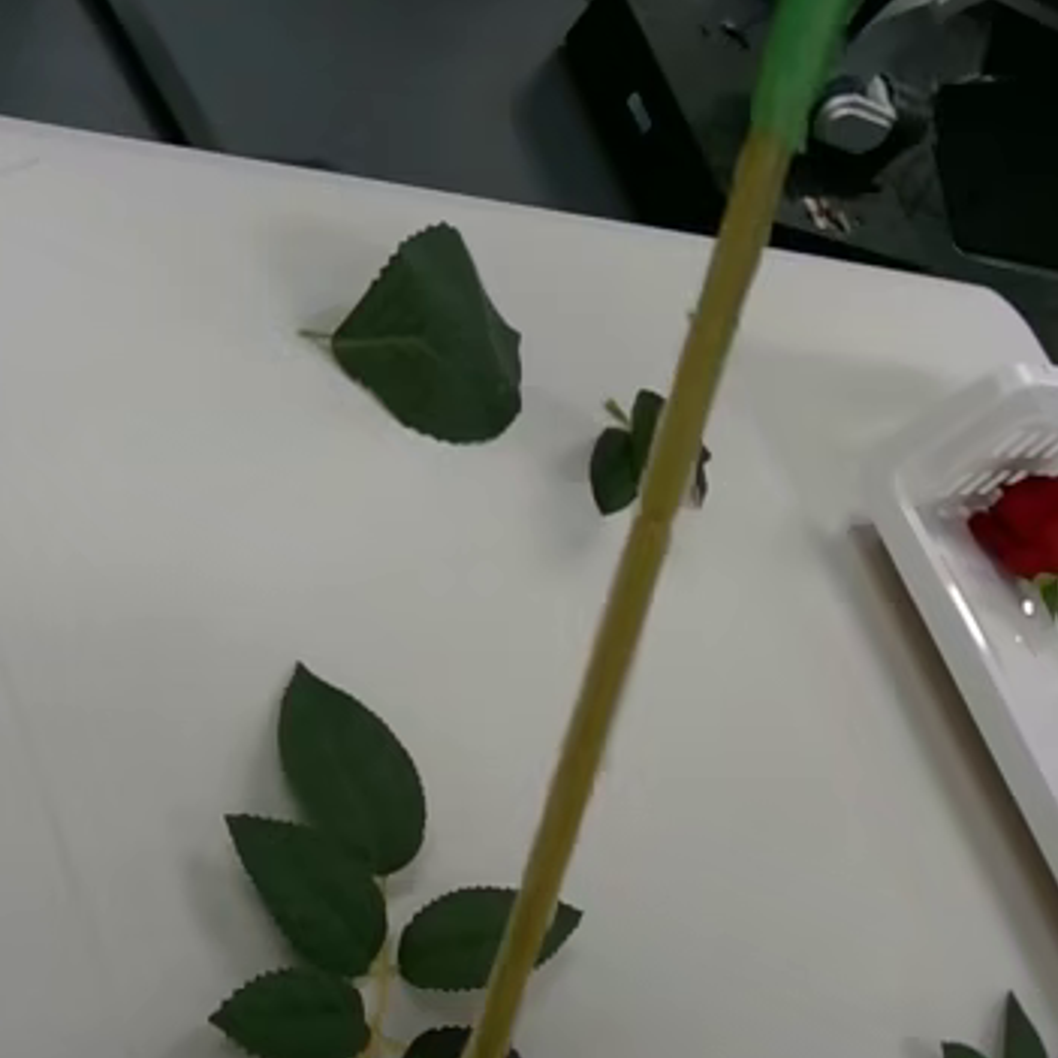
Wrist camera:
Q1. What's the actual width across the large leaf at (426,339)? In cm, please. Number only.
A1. 8

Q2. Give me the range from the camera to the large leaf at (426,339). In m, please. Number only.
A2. 0.48

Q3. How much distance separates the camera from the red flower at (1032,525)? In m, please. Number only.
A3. 0.71

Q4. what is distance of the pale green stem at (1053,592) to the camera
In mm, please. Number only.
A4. 750

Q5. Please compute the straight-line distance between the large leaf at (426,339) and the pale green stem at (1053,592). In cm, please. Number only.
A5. 45

